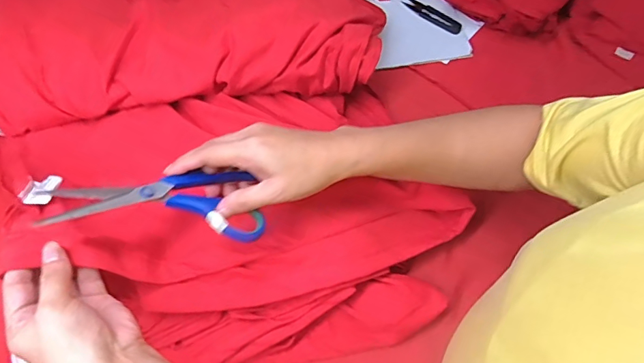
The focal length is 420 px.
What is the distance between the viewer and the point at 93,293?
342mm

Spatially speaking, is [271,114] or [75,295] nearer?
[75,295]

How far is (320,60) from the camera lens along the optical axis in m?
0.462

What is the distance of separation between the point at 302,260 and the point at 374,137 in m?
0.140

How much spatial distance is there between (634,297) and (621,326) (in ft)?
0.055

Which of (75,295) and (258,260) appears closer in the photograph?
(75,295)

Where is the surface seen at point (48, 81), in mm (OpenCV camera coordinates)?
(-290, -106, 448)

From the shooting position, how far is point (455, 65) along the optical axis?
599 mm

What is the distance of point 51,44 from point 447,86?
480 mm

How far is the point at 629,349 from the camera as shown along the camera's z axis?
0.214 m

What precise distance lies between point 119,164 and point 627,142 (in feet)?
1.467

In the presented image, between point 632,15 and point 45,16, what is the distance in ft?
2.432

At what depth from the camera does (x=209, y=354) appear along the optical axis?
41.9 centimetres

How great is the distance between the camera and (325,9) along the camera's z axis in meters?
0.482

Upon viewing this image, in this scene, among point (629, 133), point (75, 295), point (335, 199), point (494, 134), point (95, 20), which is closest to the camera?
point (629, 133)

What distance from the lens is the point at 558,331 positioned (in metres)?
0.253

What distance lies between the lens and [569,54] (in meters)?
0.602

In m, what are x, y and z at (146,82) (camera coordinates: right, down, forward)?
(-0.191, -0.107, 0.460)

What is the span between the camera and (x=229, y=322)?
418 mm

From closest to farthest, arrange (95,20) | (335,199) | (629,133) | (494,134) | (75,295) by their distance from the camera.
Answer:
(629,133) < (75,295) < (494,134) < (335,199) < (95,20)

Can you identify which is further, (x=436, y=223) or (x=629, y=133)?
(x=436, y=223)

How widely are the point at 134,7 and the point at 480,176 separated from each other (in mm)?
439

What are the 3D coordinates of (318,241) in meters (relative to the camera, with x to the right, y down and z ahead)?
(-0.004, 0.060, 0.418)
